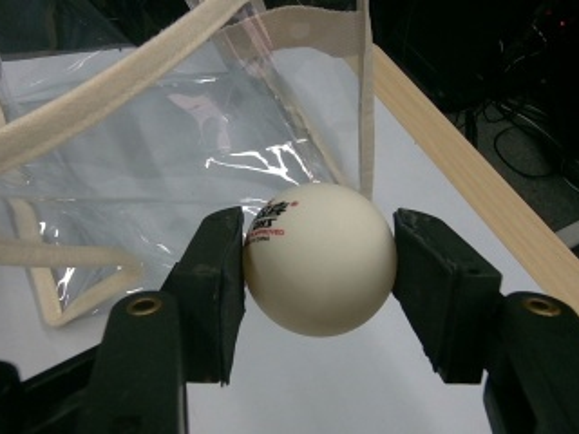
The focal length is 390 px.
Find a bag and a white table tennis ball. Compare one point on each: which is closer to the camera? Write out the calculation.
Bag: at (136, 145), depth ≈ 32.9 cm
White table tennis ball: at (321, 254), depth ≈ 8.4 cm
Depths: 8.4 < 32.9
Answer: white table tennis ball
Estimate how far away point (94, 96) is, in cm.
10.6
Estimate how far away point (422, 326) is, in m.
0.083
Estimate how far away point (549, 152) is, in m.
1.550
